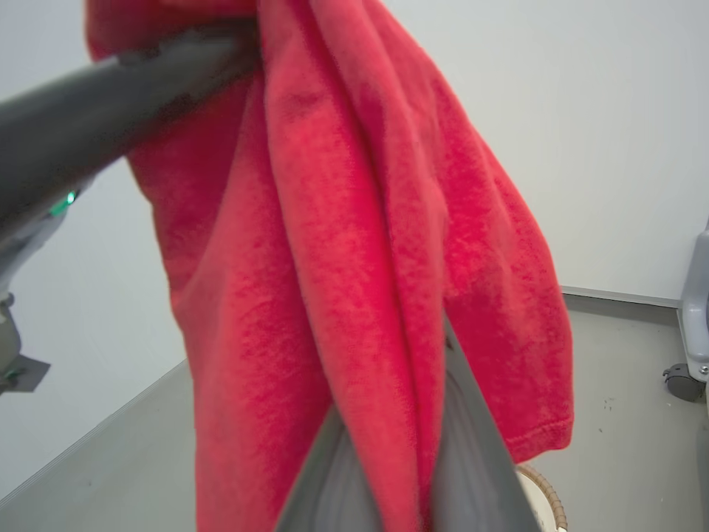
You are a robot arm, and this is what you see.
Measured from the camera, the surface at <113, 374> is 29in away.
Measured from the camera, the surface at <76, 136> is 3in away.
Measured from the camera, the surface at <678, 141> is 21in away.
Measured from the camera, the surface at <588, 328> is 29in away.
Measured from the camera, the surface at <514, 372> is 4in away.
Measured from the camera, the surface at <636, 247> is 25in away.
